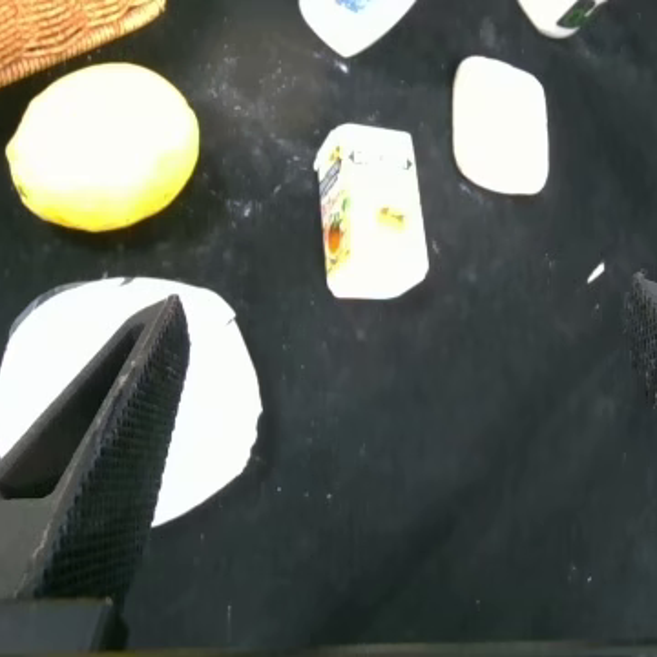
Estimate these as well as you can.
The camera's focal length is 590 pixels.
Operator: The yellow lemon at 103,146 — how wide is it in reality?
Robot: 7.7 cm.
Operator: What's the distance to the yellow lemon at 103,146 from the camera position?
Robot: 23.5 cm.
